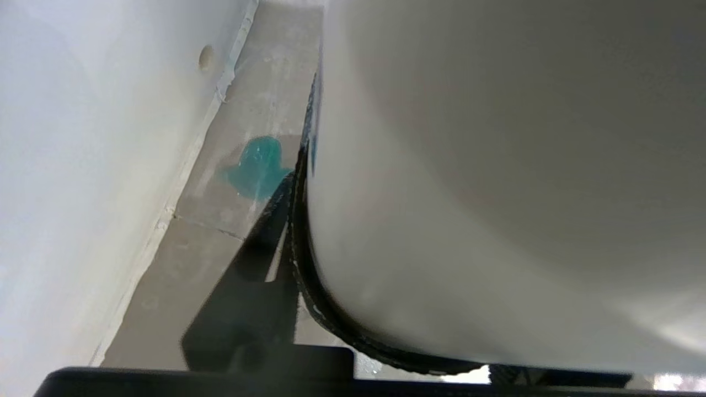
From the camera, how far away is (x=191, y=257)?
0.659 ft

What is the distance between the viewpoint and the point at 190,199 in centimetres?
21.0

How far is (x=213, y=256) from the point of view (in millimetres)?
203

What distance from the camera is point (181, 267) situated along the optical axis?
0.199 meters

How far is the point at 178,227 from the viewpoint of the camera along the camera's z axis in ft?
0.669

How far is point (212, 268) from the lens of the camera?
20.1cm

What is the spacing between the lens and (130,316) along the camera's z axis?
7.43 inches

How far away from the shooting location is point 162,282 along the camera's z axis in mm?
195

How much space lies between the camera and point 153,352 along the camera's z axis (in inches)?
7.32
